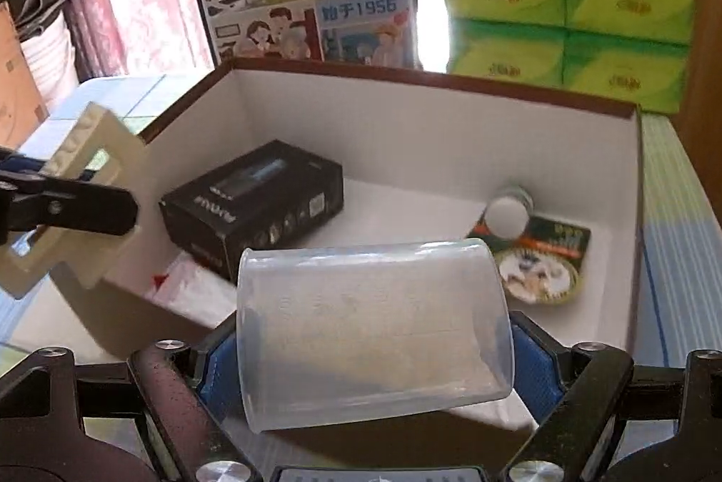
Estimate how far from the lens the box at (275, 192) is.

~403 mm.

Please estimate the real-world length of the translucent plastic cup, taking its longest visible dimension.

~65 mm.

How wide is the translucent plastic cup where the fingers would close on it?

~43 mm.

